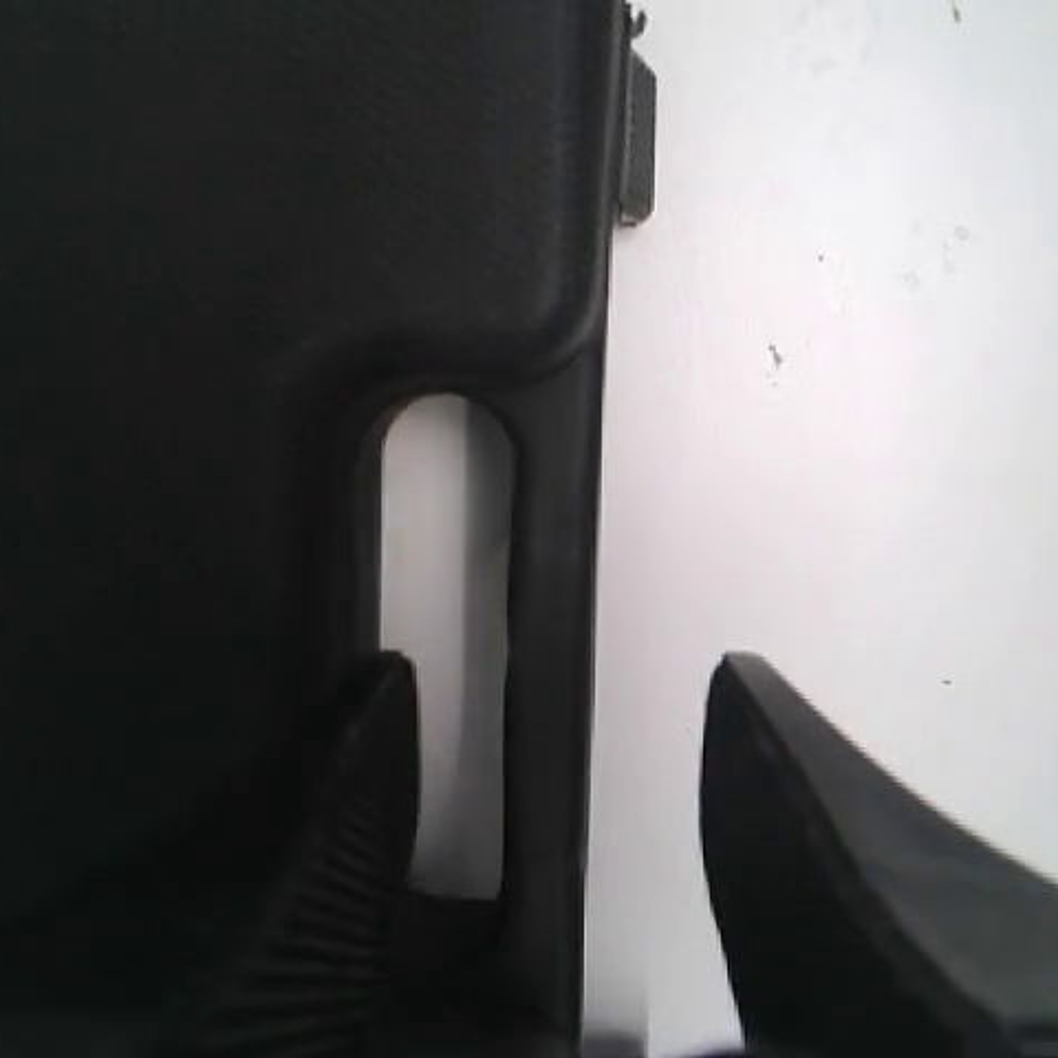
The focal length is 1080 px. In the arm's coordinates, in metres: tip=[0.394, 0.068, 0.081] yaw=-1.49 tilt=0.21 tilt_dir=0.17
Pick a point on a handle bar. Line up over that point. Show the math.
Handle bar: pixel (554, 508)
Going straight down, the gripper lands at: (557, 638)
Offset right in the picture ≈ -0.001 m
Offset up in the picture ≈ 0.021 m
Picture right, in the arm's axes = (cos(yaw), sin(yaw)) = (cos(-1.49), sin(-1.49)) = (0.081, -0.997)
Picture up, in the arm's axes = (-sin(yaw), cos(yaw)) = (0.997, 0.081)
Move = offset right × picture right + offset up × picture up = -0.001 × (0.081, -0.997) + 0.021 × (0.997, 0.081) = (0.021, 0.003) m
Target = tip + move = (0.394, 0.068) + (0.021, 0.003) = (0.415, 0.071) m
Length of the move = √(0.021² + 0.003²) = 0.021 m
Lined up before moving (within 0.02 m)? 0.021 ≥ 0.02, so no
